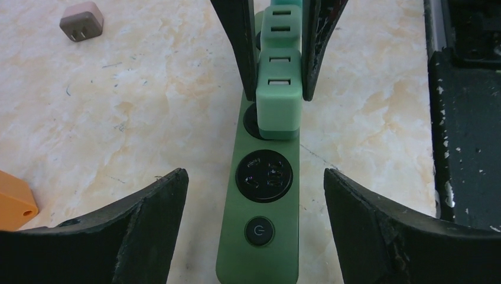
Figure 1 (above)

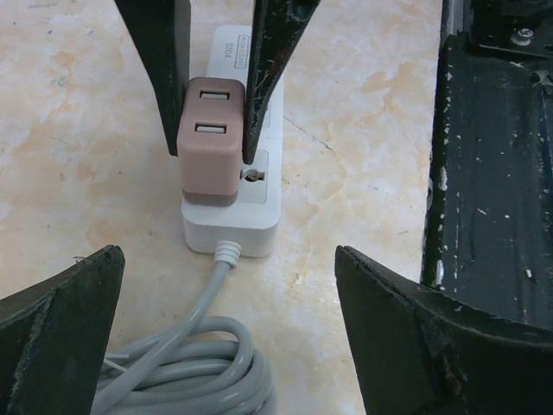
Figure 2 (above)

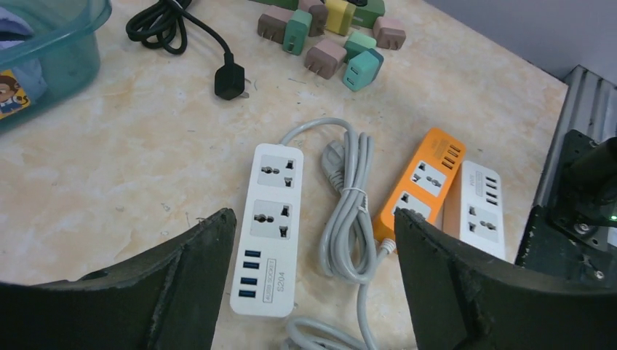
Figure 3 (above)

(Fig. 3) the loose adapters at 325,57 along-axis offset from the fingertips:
30 centimeters
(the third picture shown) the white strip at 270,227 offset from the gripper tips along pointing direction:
6 centimeters
